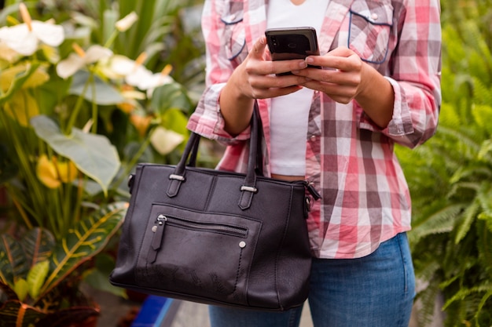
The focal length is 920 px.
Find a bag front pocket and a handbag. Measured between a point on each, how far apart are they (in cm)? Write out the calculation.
Bag front pocket: pixel (196, 252), depth: about 148.9 cm
Handbag: pixel (216, 233), depth: about 148.3 cm
Gap in the image plane: about 4.5 cm
Depth gap = 148.9 - 148.3 = 0.6 cm
Distance = sqrt(gap in the image plane^2 + depth gap^2) = sqrt(4.5^2 + 0.6^2) = 4.5 cm
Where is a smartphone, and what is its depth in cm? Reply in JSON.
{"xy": [291, 43], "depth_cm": 133.8}
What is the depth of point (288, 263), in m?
1.484
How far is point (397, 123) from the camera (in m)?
1.481
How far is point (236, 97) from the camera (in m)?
1.506
